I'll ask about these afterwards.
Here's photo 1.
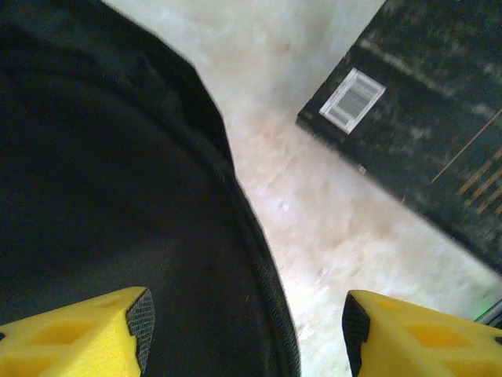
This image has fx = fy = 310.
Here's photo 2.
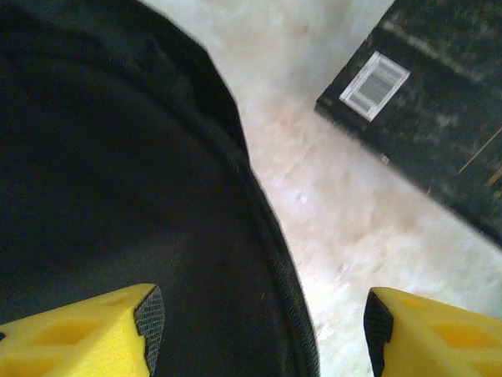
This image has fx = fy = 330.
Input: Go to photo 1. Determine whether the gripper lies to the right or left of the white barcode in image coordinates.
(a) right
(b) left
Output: b
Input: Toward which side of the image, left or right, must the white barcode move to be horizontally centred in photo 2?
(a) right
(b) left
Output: b
